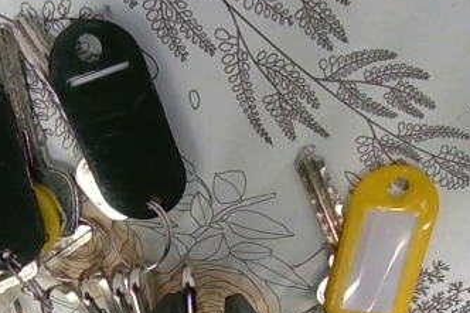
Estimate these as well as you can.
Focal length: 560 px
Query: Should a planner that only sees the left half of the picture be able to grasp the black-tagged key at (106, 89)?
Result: yes
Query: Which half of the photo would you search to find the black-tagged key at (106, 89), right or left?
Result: left
